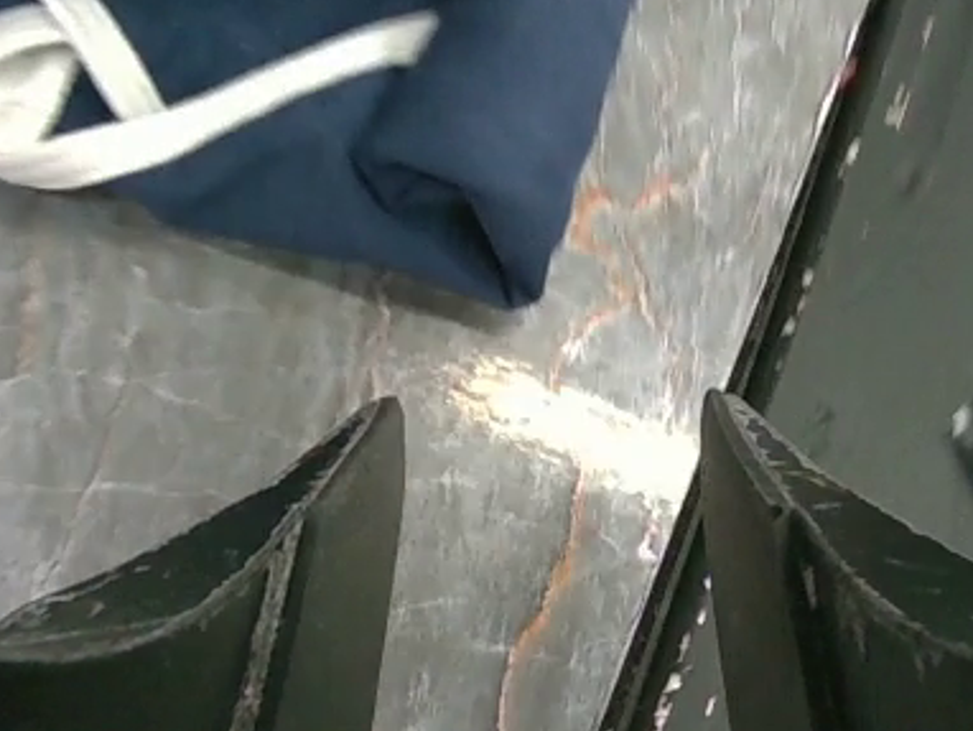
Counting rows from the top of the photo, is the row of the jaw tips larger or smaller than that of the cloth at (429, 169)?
larger

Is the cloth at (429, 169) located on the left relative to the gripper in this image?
yep

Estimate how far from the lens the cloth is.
167 millimeters

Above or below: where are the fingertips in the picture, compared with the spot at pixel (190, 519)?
above

